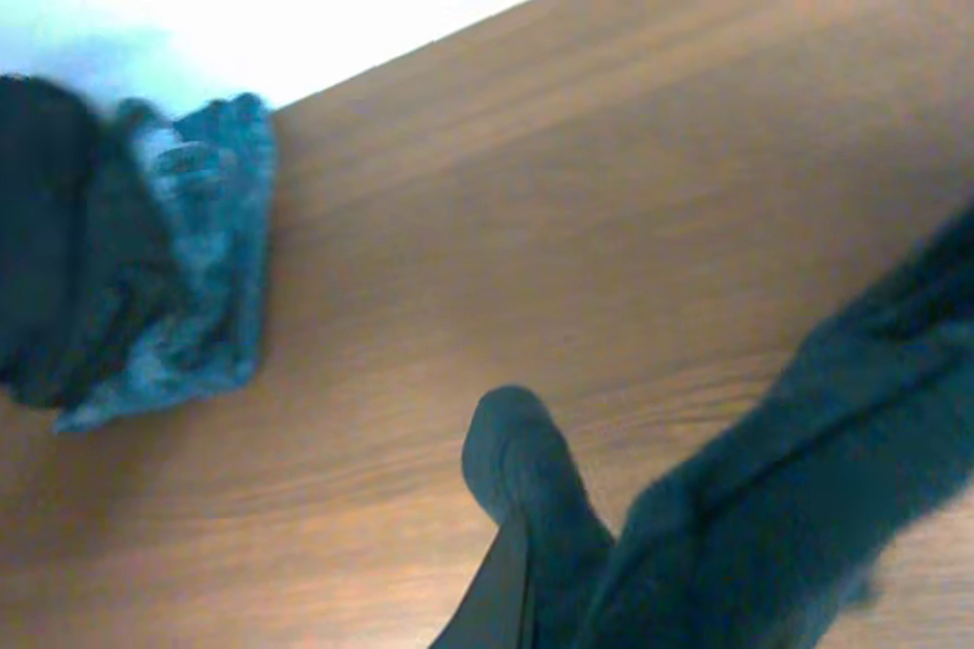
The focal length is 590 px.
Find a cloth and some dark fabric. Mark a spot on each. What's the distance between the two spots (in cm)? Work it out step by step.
Cloth: at (206, 154), depth ≈ 52.4 cm
Dark fabric: at (73, 270), depth ≈ 44.1 cm
Offset in the image plane ≈ 12.4 cm
Depth offset = 52.4 - 44.1 = 8.3 cm
Total distance = √(offset in the image plane² + depth offset²) = √(12.4² + 8.3²) = 14.9 cm
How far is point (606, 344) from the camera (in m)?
0.42
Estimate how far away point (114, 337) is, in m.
0.48
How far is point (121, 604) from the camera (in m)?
0.50
